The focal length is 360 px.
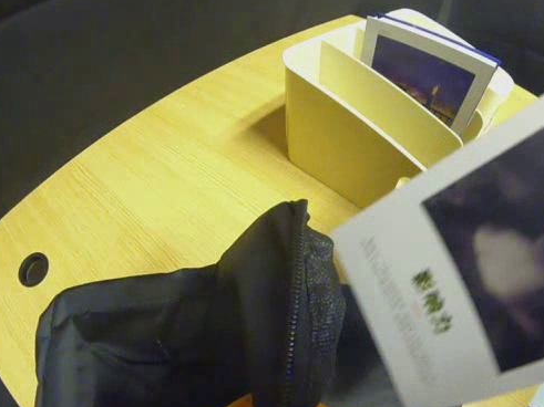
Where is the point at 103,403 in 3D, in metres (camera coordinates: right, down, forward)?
(-0.169, 0.217, 0.268)

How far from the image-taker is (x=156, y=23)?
0.468 m

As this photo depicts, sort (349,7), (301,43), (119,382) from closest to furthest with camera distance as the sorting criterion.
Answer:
(119,382), (301,43), (349,7)

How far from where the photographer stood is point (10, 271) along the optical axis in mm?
426

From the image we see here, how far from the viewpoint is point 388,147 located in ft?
1.192

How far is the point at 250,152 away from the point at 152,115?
0.216m

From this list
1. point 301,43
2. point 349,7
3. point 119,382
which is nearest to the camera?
point 119,382

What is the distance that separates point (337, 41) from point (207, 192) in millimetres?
307

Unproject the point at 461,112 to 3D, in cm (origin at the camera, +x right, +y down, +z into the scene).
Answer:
(24.1, -14.3, 40.0)

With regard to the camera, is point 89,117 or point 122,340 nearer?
point 122,340

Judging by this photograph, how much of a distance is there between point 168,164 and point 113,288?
25.7 centimetres

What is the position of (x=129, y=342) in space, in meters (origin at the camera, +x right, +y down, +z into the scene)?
(-0.147, 0.156, 0.313)

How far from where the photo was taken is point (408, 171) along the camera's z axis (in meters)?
0.364

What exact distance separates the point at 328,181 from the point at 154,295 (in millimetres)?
294

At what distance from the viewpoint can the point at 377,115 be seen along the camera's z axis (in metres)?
0.438

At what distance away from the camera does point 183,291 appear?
1.157ft

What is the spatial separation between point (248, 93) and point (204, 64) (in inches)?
4.43

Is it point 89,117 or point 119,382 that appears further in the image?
point 89,117

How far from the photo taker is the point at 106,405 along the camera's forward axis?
0.877ft

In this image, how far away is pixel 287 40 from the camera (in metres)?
0.714

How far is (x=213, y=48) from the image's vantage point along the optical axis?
608mm

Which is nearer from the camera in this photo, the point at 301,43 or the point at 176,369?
the point at 176,369

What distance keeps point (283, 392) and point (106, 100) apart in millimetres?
564
